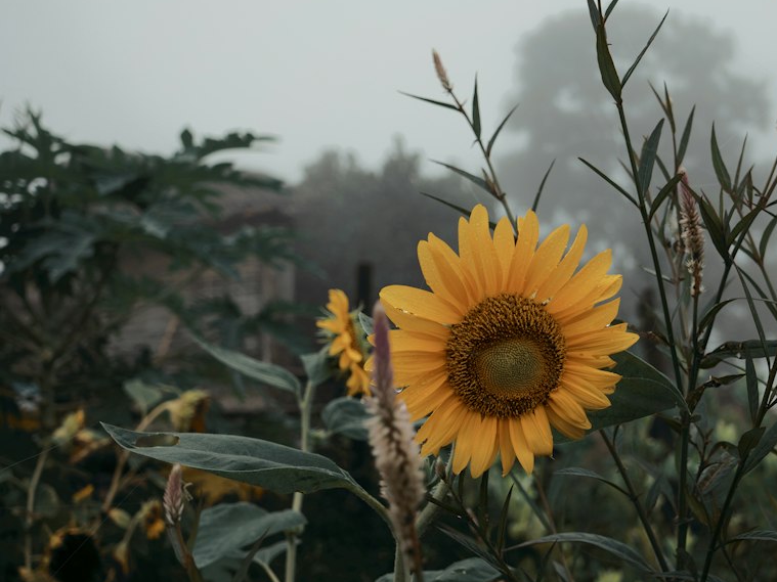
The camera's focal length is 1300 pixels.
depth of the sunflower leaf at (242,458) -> Maybe 70.9 cm.
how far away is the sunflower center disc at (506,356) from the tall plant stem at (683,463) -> Around 12.1 cm, point to point.
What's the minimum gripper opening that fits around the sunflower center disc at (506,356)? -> Approximately 6.8 cm.
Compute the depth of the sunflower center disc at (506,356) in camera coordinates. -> The sunflower center disc at (506,356) sits about 75.4 cm away.
